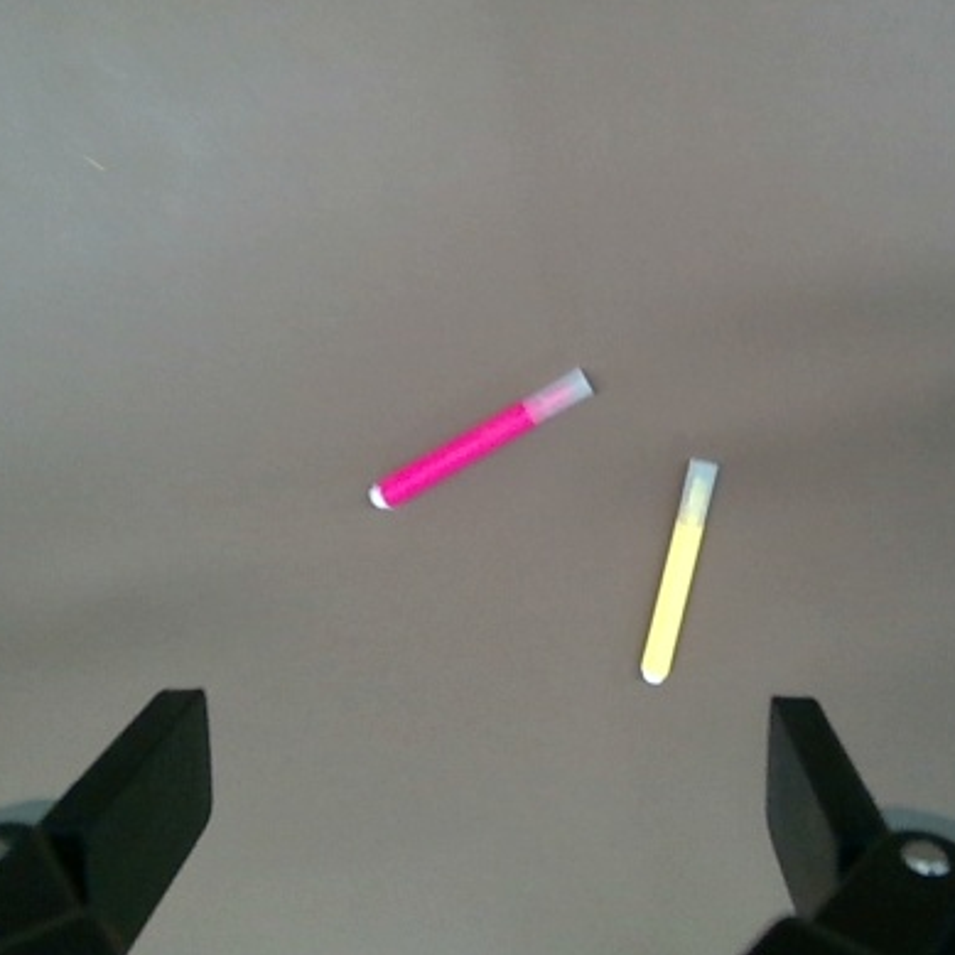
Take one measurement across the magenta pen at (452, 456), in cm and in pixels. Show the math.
True span: about 13.3 cm
Edges: (374, 502), (587, 379)
Span in pixels = sqrt((587 - 374)^2 + (502 - 379)^2) = 246 px
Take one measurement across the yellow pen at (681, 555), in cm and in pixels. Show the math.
True span: about 13.4 cm
Edges: (651, 683), (705, 459)
Span in pixels = sqrt((705 - 651)^2 + (683 - 459)^2) = 230 px
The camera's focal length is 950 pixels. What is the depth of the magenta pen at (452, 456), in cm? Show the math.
Distance from the camera = focal length * true span / span in pixels = 950 * 13.3 / 246 = 51.4 cm
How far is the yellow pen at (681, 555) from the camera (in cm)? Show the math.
Distance from the camera = focal length * true span / span in pixels = 950 * 13.4 / 230 = 55.3 cm
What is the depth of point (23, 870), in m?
0.104
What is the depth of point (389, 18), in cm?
47.0
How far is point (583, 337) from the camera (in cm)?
50.5
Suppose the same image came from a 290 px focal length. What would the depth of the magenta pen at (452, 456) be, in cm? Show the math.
Distance from the camera = focal length * true span / span in pixels = 290 * 13.3 / 246 = 15.7 cm
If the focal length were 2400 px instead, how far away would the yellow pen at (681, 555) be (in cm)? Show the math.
Distance from the camera = focal length * true span / span in pixels = 2400 * 13.4 / 230 = 139.8 cm
